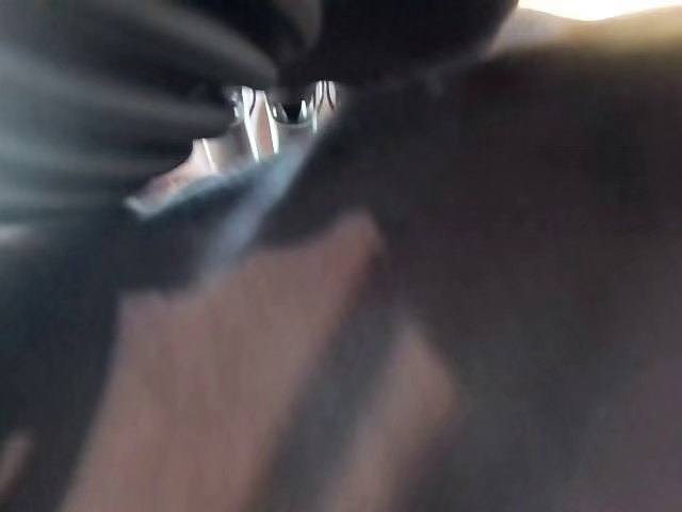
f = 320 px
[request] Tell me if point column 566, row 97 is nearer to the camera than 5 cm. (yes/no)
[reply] no
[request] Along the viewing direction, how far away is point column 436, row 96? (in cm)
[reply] 7.3 cm
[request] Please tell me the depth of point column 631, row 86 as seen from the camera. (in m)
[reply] 0.063 m
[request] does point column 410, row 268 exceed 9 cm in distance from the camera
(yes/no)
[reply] no
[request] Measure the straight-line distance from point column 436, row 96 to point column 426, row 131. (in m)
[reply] 0.009 m
